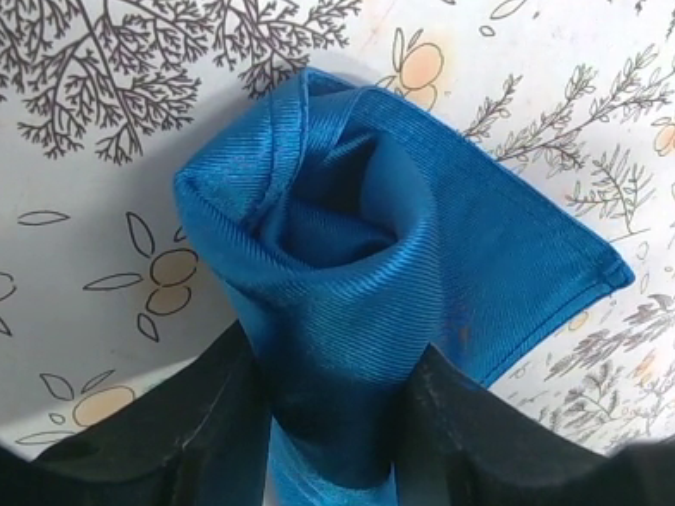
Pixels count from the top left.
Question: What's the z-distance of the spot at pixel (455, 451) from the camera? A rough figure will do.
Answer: 7 centimeters

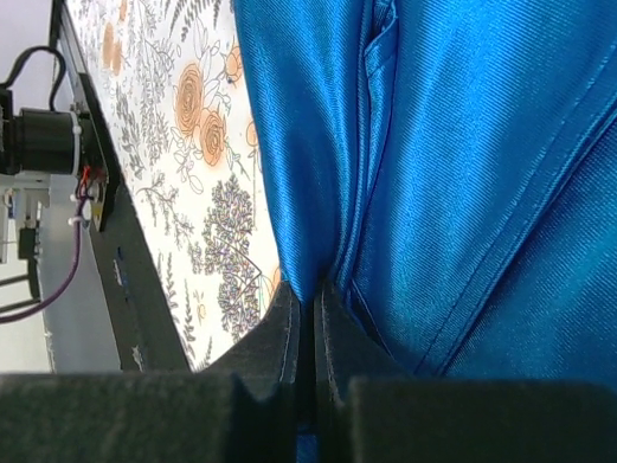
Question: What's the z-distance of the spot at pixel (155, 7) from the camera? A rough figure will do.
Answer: 31 centimeters

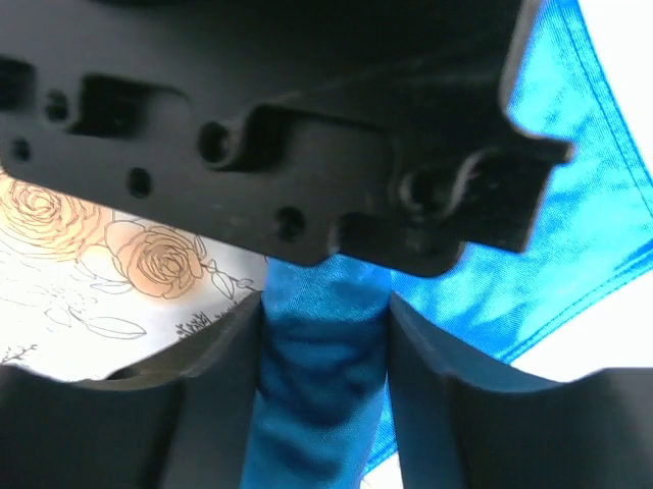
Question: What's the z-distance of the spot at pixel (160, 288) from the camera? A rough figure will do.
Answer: 15 centimeters

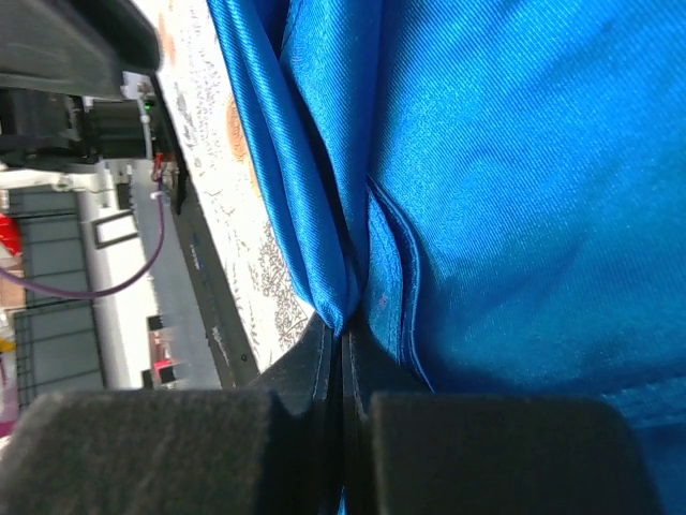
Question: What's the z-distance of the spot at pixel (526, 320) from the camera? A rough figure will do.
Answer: 9 centimeters

